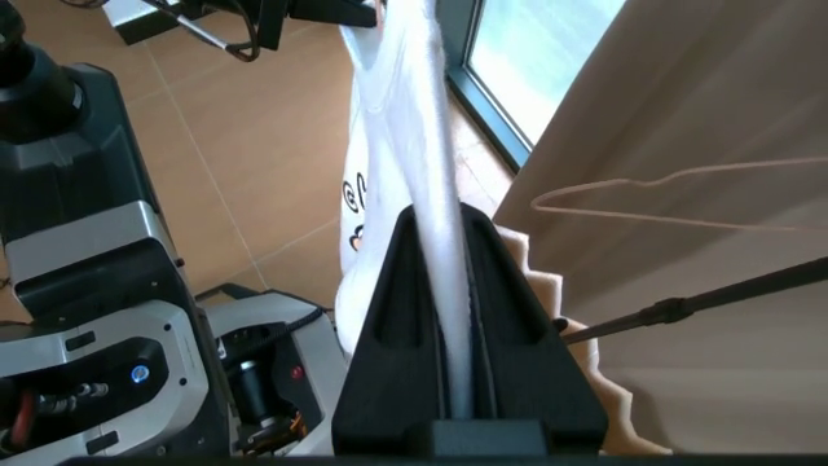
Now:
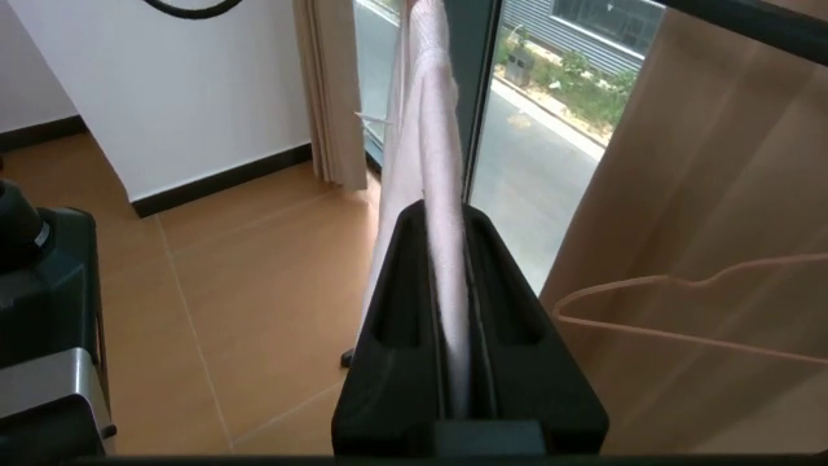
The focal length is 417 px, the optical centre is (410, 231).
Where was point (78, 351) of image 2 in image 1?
[140, 203]
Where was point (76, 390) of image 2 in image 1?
[149, 234]
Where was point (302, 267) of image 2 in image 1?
[302, 104]
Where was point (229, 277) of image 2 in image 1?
[231, 113]
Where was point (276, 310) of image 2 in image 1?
[281, 147]
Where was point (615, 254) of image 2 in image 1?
[607, 115]
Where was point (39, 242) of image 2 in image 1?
[77, 105]
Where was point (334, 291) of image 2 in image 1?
[336, 130]
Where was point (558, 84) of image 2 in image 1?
out of view
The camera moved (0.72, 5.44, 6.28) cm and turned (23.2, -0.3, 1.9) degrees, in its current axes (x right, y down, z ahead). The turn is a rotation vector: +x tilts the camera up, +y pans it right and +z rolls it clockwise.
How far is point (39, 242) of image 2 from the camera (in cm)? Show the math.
In image 1: (77, 105)
Lens distortion: small
Without the rotation = (77, 105) rotated by (-23.2, 0.3, -1.9) degrees = (90, 288)
Shift in x = 90 - 39 = 51 px
Pixels from centre = 90 - 410 = -320 px
Depth = (focal length · move right - pixels from centre · move ahead) / shift = (417 · 0.72 - (-320) · 6.28) / 51 = (300.24 - (-2009.6)) / 51 = 2309.84 / 51 = 45.3 cm
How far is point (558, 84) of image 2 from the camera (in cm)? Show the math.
In image 1: out of view, so can't triangulate
Depth ≈ 110.1 cm
